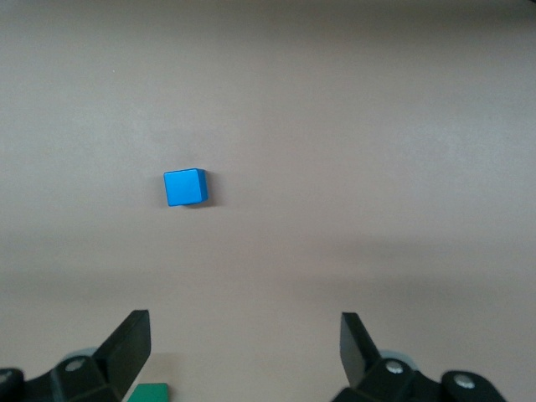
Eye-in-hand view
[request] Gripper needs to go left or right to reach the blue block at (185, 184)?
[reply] left
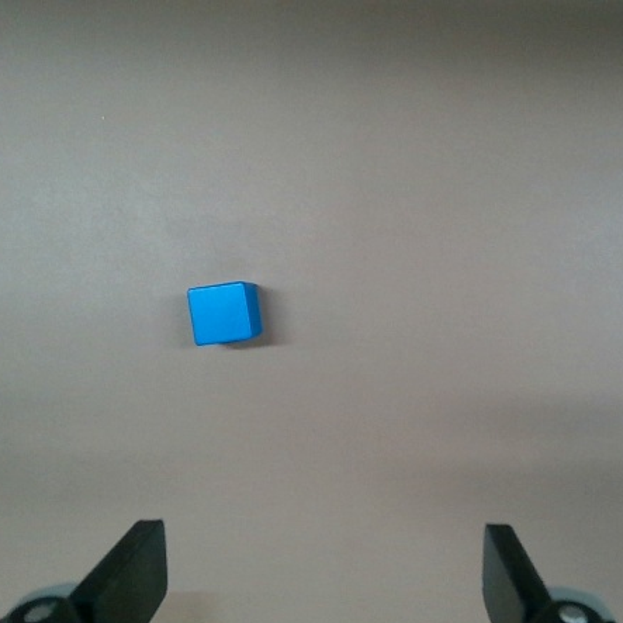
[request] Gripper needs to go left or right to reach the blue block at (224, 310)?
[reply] left
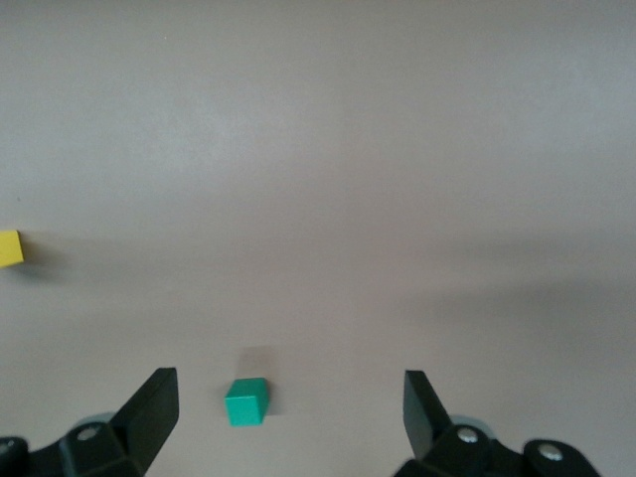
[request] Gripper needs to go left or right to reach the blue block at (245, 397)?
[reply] left
